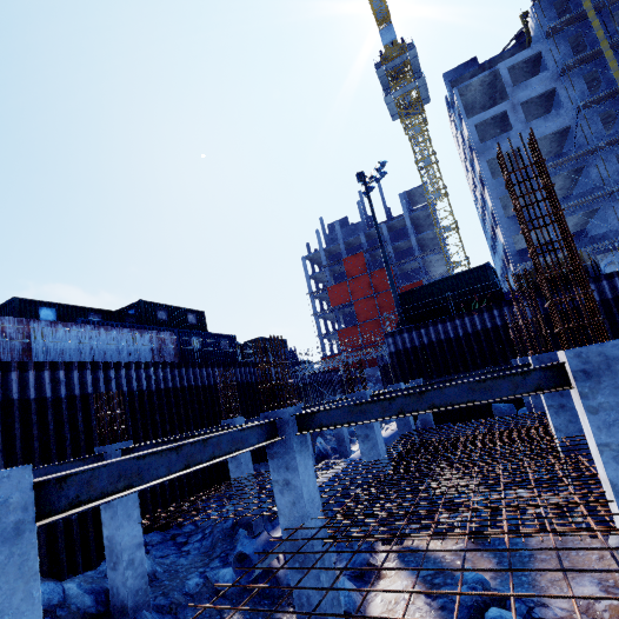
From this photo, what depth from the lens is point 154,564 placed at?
11.1 meters

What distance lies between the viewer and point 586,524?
345 inches

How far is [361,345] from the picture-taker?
63.6m

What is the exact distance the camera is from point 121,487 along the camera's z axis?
152 inches

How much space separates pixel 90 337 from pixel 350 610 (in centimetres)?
1512

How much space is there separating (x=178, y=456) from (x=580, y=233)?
4779 cm

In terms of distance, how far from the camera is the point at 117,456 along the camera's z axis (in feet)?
28.9

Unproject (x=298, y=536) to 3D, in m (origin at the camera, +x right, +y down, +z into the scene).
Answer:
(-0.21, 4.05, 6.46)

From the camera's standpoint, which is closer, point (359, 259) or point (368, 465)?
point (368, 465)

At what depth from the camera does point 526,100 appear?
37.4 m

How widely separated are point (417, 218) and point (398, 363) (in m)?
49.5

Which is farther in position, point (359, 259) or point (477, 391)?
point (359, 259)

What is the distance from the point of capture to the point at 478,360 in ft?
70.5

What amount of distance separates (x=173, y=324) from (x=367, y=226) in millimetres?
56989

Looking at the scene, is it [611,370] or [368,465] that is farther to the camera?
[368,465]

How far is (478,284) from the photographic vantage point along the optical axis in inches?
910

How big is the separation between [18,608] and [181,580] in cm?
954

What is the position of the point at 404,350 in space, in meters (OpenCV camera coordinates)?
(5.78, 2.59, 23.34)

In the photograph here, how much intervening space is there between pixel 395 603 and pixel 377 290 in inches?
2266

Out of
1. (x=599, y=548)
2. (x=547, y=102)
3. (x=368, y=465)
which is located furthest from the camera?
(x=547, y=102)

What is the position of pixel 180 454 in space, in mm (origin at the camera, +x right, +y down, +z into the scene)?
(-1674, 1895, 4698)

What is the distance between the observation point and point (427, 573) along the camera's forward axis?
27.9 feet

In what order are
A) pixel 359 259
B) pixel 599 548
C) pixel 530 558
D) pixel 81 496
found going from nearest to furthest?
pixel 81 496, pixel 599 548, pixel 530 558, pixel 359 259
